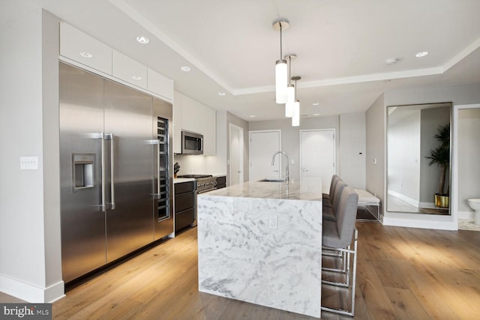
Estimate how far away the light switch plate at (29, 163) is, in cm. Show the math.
Edges: (20, 163), (38, 163)
Actual size ≈ 15.2 cm
Size in pixels = 38 − 20 = 18 px
Focal length ≈ 240 px
Depth = focal length × actual size ÷ size in pixels = 240 × 15.2 ÷ 18 = 202.7 cm
